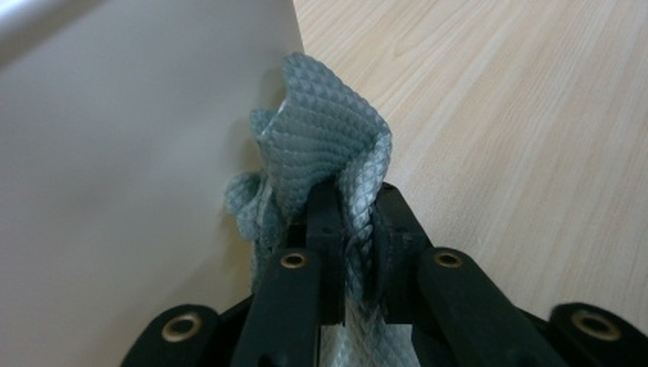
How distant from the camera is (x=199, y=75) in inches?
3.16

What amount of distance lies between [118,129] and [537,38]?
271mm

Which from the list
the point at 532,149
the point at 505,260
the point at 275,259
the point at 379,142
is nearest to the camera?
the point at 275,259

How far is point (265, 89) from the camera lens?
0.094 meters

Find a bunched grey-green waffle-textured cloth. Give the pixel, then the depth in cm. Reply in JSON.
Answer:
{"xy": [324, 144], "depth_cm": 9.5}

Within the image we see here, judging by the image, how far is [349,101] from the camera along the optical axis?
9.3 cm

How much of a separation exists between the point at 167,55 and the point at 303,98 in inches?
1.29

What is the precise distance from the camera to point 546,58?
8.72 inches

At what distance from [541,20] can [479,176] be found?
154 mm

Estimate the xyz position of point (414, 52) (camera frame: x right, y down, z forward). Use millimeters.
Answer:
(70, -99, 251)

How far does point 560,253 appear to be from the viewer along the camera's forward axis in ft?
0.498

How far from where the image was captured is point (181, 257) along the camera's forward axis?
0.105 meters

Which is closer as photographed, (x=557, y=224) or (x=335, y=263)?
(x=335, y=263)

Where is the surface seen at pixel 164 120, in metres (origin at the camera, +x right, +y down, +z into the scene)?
(-0.038, -0.015, 0.080)

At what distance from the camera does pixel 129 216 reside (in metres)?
0.085

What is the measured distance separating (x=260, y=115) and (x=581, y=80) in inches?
8.55

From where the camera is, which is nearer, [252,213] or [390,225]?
[390,225]

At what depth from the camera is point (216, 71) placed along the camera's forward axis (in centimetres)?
8.3
